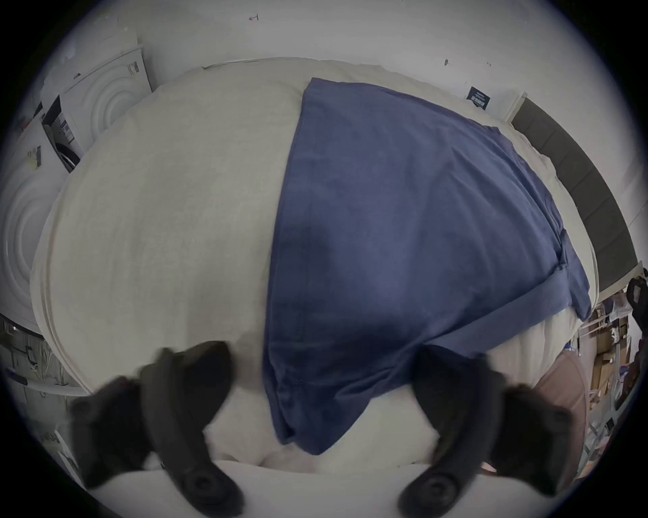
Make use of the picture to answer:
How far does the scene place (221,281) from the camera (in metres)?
0.113

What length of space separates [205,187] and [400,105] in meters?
0.356

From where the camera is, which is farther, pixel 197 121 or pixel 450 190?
pixel 197 121

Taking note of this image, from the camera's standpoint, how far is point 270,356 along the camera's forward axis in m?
0.100

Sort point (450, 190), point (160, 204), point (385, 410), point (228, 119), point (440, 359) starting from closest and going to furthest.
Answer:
point (440, 359) < point (385, 410) < point (160, 204) < point (450, 190) < point (228, 119)

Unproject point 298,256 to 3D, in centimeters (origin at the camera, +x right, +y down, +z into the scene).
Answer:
(-1.7, -0.2, 12.4)

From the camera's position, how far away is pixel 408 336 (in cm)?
10.8

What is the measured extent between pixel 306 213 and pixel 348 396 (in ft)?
0.402

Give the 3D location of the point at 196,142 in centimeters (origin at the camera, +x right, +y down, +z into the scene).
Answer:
(-15.5, -14.4, 17.0)

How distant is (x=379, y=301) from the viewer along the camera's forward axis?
0.114 meters

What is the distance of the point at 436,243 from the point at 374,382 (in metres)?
0.117

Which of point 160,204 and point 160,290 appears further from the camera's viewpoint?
point 160,204

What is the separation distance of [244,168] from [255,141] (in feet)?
0.155

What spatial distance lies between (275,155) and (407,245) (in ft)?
0.471

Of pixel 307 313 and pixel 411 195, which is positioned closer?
pixel 307 313

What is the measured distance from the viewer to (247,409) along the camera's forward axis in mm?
86

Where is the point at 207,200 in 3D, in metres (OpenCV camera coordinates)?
(-0.098, -0.050, 0.136)

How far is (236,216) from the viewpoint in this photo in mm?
132

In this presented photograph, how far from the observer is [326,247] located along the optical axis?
0.127 m

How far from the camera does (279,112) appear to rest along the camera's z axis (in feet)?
0.663

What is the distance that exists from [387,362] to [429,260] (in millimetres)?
83

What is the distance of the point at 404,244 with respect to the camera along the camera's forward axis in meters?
0.136

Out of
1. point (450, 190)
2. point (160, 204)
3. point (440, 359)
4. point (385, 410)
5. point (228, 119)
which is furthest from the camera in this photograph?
point (228, 119)
